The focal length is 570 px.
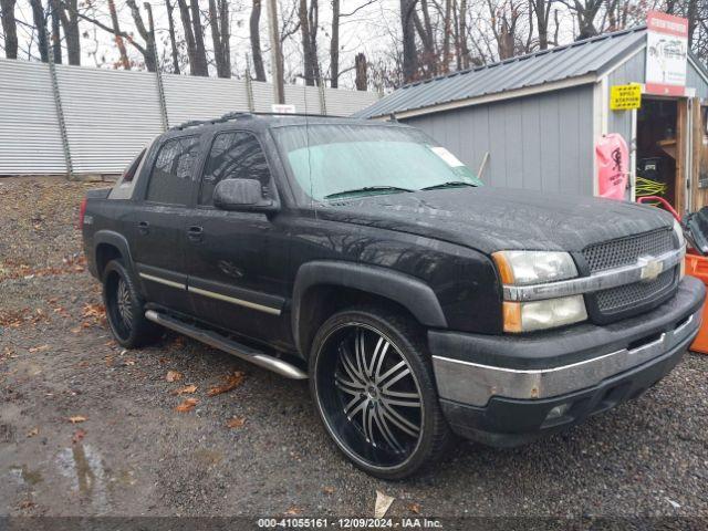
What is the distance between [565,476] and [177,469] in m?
2.09

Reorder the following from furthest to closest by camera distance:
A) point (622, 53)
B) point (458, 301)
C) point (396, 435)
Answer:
point (622, 53) > point (396, 435) > point (458, 301)

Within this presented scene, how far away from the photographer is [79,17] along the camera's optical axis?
69.9 ft

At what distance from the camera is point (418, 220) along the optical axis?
272 cm

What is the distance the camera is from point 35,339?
5.81 metres

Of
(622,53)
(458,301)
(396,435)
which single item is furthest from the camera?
(622,53)

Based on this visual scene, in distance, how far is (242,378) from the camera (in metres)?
4.40

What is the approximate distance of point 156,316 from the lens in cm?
468

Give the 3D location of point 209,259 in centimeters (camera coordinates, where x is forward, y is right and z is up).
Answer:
(387, -98, 4)

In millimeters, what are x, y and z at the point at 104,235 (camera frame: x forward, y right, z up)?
(5227, -2292, 280)

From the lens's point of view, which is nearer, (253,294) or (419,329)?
(419,329)

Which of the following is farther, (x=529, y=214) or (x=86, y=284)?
(x=86, y=284)

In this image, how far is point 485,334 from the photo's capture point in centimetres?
241

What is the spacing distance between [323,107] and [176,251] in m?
13.3

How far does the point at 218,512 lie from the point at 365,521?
28.5 inches

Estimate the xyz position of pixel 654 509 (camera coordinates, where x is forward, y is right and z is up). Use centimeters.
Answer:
(264, 139, -113)

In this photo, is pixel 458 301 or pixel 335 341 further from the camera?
pixel 335 341

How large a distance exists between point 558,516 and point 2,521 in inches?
105

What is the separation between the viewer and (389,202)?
3.17 m

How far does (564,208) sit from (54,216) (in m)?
10.2

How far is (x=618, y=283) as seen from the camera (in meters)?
2.58

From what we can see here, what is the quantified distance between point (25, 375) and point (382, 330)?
3581 millimetres

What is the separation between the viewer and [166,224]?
169 inches
